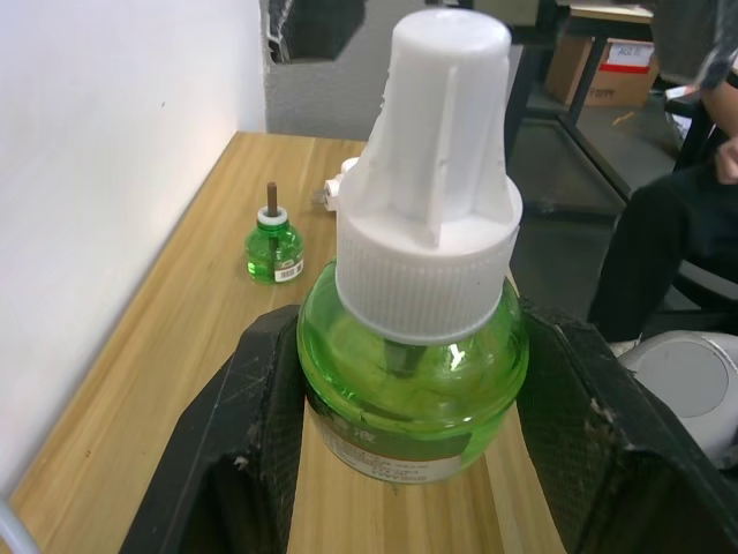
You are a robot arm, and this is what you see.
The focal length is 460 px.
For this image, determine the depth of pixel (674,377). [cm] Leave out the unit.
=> 30.6
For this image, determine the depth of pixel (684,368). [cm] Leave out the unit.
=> 30.7
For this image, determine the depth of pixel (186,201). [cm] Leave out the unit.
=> 42.8
